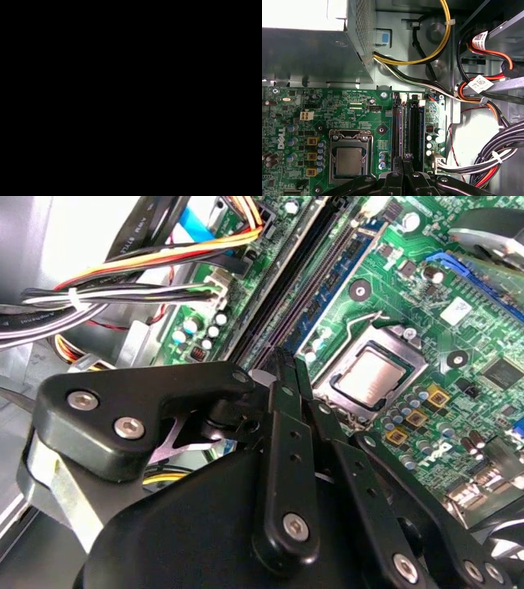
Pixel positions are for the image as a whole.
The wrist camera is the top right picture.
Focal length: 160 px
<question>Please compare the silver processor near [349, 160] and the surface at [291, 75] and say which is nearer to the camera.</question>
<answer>The surface at [291, 75] is the nearer one.</answer>
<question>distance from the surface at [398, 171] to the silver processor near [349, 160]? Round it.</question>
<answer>My estimate is 10 centimetres.</answer>
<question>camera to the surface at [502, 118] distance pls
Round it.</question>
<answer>Roughly 17 centimetres.</answer>
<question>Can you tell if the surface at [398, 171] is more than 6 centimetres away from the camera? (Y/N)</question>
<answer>Y</answer>
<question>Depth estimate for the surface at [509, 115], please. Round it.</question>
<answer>Its depth is about 17 centimetres.</answer>
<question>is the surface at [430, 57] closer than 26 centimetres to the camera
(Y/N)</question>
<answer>Y</answer>
